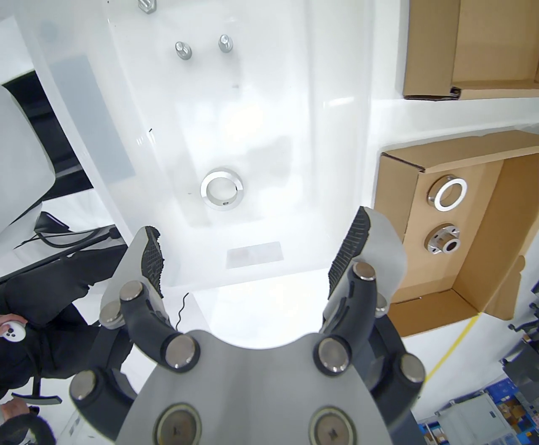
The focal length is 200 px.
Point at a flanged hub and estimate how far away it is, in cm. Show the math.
Location: (443, 239)
Endpoints: (425, 239), (459, 238)
Size in the image = √((459 − 425)² + (239 − 238)²) = 34 px
Physical size ≈ 4.7 cm
Depth = focal length × physical size ÷ size in the image = 200 × 4.7 ÷ 34 = 27.6 cm
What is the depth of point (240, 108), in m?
0.207
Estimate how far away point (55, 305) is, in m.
0.663
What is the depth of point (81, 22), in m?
0.160
